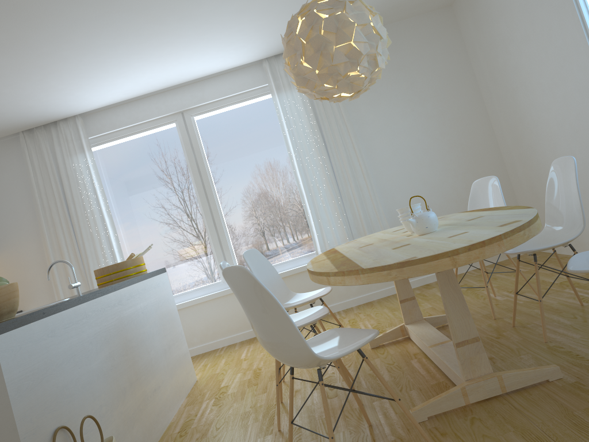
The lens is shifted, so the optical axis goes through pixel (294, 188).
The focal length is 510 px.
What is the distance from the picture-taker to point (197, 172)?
535 centimetres

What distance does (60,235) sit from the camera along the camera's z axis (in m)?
5.17

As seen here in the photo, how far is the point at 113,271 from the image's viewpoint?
3.77 meters

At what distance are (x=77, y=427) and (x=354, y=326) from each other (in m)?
2.61

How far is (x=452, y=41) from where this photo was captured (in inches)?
211

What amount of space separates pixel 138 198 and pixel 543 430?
4407mm

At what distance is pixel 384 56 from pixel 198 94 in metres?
2.87

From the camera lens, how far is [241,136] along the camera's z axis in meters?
5.40

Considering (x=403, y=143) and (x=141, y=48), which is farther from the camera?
(x=403, y=143)

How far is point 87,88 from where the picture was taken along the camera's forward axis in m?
4.62

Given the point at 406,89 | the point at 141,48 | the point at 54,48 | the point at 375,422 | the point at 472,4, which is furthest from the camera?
the point at 406,89

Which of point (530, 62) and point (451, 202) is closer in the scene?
point (530, 62)

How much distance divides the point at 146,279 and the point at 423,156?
3067mm

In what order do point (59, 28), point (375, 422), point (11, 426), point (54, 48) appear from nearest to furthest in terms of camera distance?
point (11, 426), point (375, 422), point (59, 28), point (54, 48)

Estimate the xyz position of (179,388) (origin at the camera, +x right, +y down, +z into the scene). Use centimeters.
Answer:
(-82, 143, 364)

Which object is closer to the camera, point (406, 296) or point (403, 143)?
point (406, 296)

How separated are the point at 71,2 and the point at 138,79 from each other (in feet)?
5.33

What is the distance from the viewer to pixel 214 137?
541cm

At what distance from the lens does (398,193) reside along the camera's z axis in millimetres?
5262

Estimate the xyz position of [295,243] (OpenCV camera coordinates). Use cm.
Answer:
(1, 57, 532)

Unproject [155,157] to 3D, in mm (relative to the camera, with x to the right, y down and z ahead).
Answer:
(-1478, -327, 5394)

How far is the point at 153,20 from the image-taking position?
3.73 m

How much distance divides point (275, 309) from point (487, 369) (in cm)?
108
